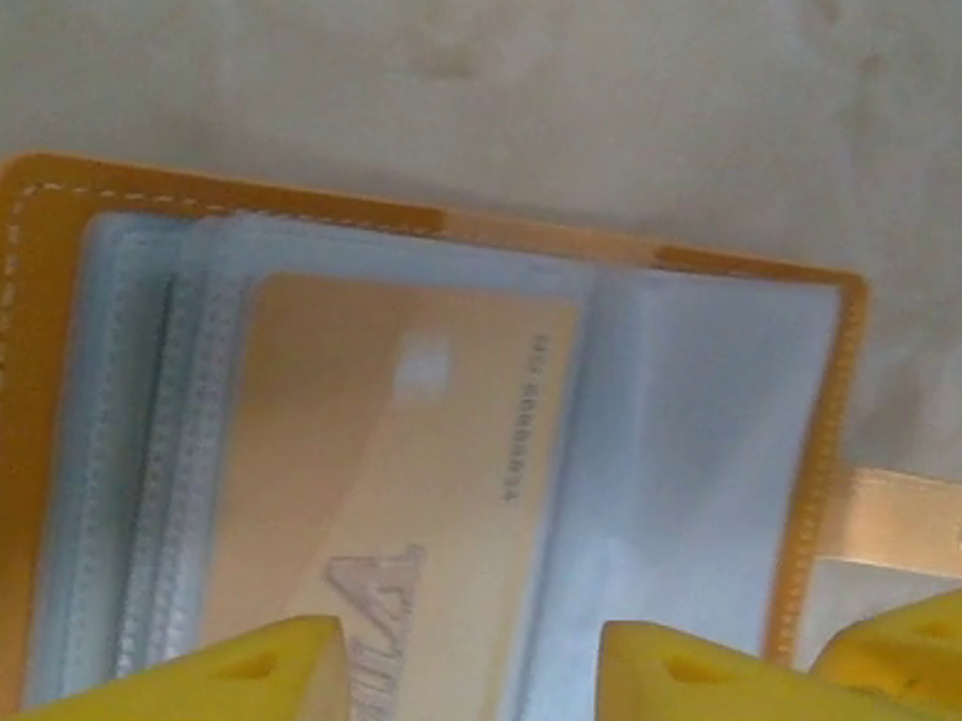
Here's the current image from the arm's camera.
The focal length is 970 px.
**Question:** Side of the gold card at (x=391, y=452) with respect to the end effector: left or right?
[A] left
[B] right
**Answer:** A

